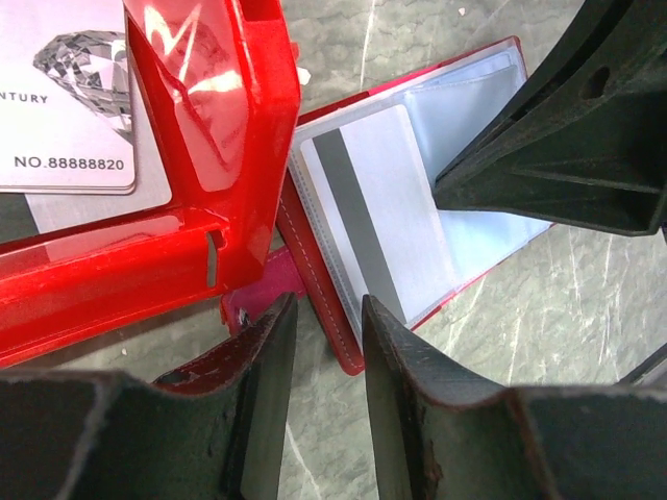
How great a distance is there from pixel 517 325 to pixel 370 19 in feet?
0.579

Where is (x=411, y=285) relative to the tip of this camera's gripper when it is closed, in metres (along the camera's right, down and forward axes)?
(0.032, -0.005, 0.024)

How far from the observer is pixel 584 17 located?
0.408 feet

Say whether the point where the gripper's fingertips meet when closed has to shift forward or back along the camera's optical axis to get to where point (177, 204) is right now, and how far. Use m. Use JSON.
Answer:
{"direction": "back", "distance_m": 0.023}

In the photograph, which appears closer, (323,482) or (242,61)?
(242,61)

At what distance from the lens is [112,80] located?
0.112 m

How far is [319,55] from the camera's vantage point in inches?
6.24

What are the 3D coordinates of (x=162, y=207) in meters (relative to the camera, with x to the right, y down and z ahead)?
(-0.052, -0.014, 0.124)

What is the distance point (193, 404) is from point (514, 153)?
0.139m

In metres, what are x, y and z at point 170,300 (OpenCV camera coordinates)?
(-0.042, 0.012, 0.106)

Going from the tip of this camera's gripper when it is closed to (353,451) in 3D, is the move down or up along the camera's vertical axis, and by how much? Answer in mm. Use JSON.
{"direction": "down", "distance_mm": 69}

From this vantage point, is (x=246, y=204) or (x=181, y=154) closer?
(x=246, y=204)

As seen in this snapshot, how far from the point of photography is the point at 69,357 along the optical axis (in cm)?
12.3

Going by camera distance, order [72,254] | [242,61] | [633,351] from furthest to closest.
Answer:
[633,351] → [72,254] → [242,61]

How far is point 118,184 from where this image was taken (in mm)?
114

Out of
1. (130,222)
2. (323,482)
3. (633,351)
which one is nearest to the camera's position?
(130,222)

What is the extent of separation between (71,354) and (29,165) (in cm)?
5.7

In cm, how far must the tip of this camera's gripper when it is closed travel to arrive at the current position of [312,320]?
1.8

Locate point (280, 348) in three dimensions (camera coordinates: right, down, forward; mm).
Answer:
(-13, 24, 102)

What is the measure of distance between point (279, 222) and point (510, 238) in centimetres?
12.3

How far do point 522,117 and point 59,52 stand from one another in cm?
14.0

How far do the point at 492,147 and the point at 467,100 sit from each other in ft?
0.165

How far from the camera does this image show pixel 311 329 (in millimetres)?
163

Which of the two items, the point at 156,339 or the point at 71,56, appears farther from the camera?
the point at 156,339

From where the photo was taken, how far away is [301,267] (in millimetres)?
154

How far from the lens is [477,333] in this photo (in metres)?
0.215

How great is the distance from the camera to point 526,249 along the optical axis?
0.231 metres
